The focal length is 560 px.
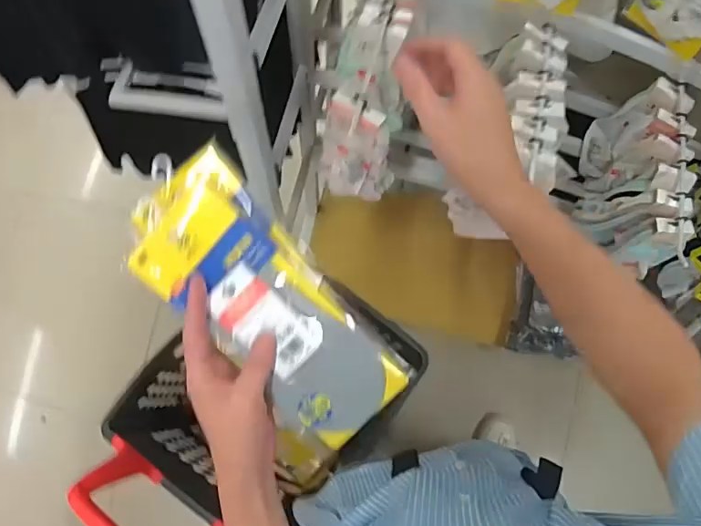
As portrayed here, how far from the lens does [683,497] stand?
287 mm

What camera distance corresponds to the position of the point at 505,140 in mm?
391

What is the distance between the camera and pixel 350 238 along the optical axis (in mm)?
1522

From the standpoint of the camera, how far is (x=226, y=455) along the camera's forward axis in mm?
410

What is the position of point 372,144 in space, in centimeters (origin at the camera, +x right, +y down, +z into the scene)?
(2.4, -12.7, 59.3)

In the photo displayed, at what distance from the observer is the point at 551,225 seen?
0.385 m

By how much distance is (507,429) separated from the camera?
143.8cm

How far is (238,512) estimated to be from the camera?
0.409 metres

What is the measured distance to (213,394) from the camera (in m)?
0.406

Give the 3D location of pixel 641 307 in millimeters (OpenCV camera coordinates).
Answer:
(216, 28, 375)

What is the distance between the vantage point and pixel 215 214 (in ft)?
1.430

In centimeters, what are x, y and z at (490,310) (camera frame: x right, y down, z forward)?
(36.7, 12.0, 144.3)

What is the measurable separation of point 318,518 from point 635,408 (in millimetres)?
377
